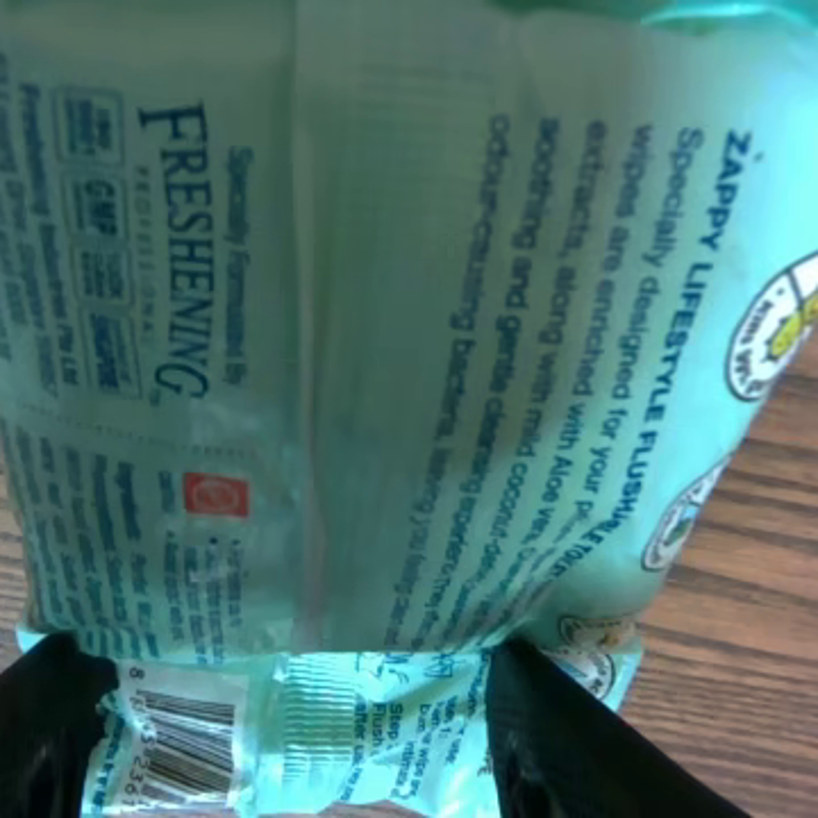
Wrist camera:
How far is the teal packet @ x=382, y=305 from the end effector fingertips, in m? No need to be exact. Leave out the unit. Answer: 0.05
